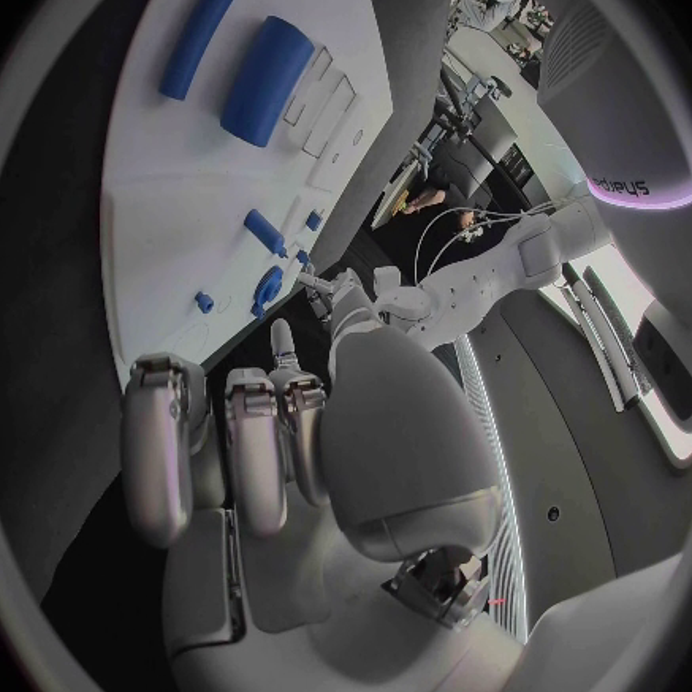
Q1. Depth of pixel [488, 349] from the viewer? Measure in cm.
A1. Close to 204.4 cm.

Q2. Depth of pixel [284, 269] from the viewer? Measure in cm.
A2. Close to 36.7 cm.

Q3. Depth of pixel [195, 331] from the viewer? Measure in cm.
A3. Close to 20.9 cm.

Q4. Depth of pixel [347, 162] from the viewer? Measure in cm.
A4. Close to 28.4 cm.

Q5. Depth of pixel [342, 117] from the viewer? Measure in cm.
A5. Close to 19.2 cm.

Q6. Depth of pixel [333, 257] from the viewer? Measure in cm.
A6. Close to 70.6 cm.

